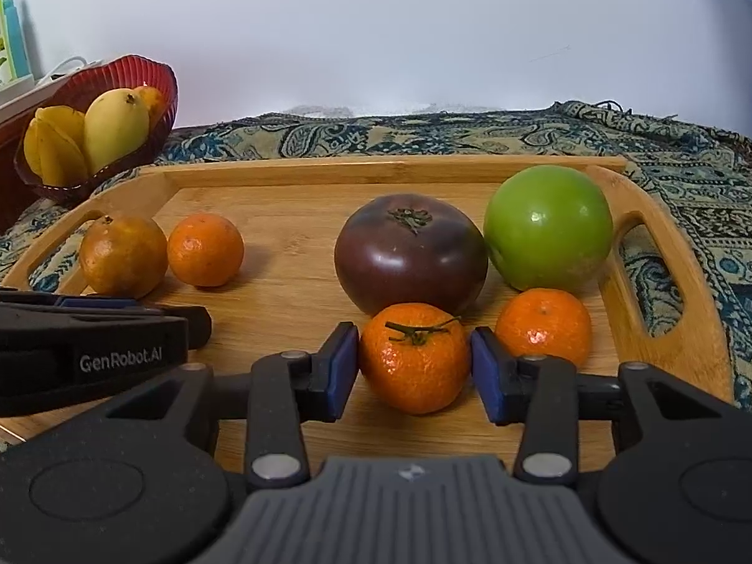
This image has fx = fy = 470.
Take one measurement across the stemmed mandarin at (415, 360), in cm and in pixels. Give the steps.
Actual size ~ 4.0 cm
Edge pixels: (415, 302), (415, 415)
Apparent size = 415 - 302 = 113 px
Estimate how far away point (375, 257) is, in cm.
18.2
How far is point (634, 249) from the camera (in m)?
0.247
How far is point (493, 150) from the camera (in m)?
0.392
